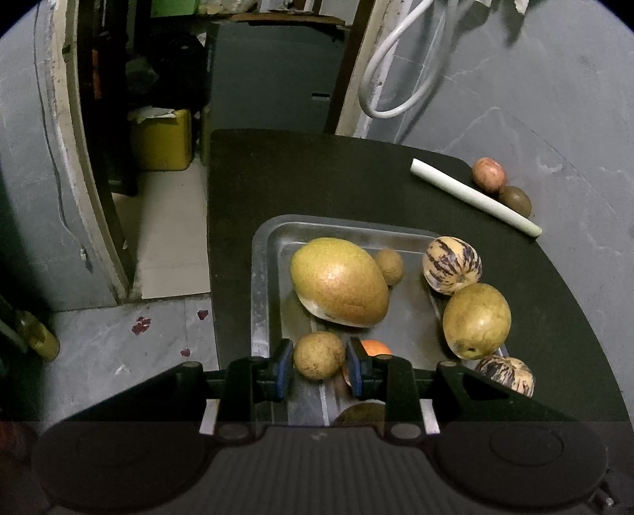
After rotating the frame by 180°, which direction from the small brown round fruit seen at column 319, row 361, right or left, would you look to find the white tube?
left

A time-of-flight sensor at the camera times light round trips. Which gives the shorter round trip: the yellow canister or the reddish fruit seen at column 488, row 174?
the reddish fruit

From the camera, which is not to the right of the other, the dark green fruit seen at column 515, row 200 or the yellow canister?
the yellow canister

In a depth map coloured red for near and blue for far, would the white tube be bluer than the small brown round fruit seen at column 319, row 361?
yes

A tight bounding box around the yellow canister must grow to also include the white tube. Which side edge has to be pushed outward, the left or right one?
right

